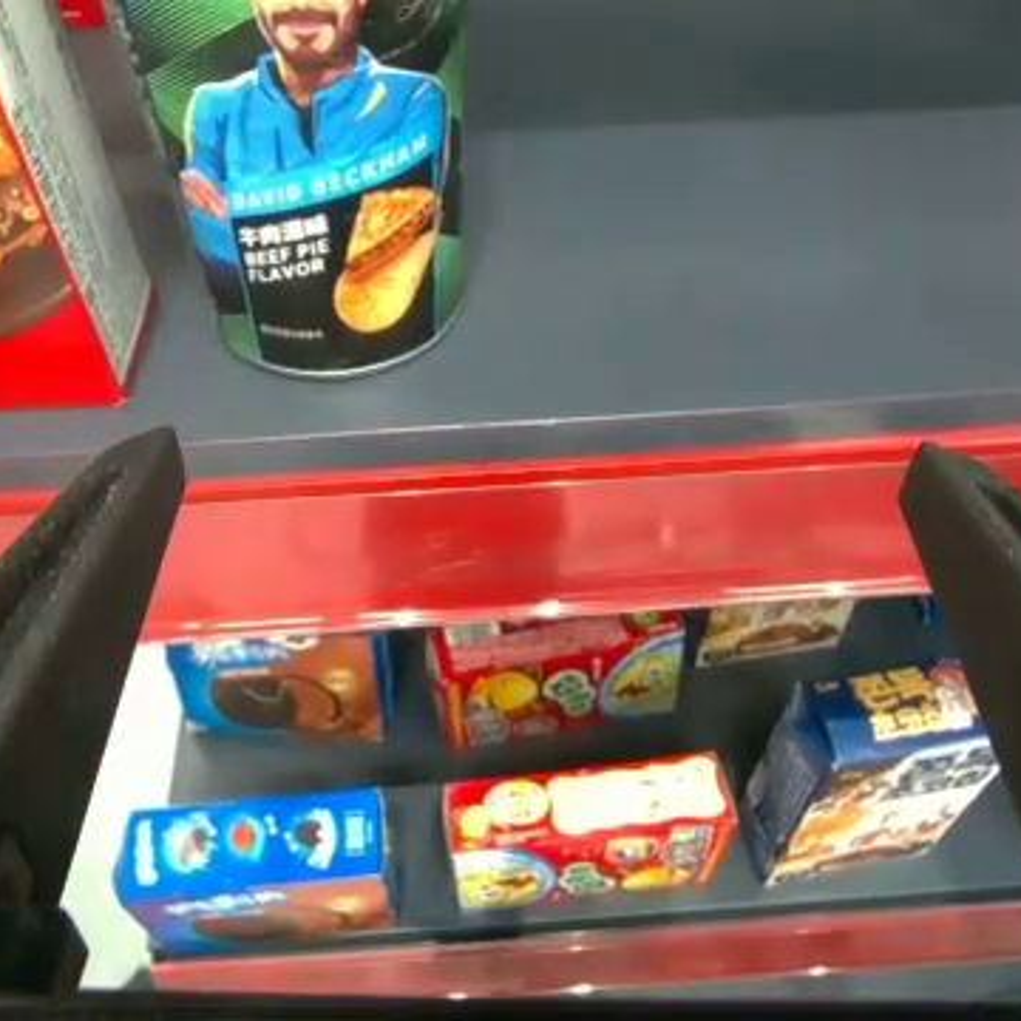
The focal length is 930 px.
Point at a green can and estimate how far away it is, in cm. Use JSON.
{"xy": [302, 86], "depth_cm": 17.9}
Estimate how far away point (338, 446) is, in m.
0.217
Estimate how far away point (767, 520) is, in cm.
22.1
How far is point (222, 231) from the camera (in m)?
0.205
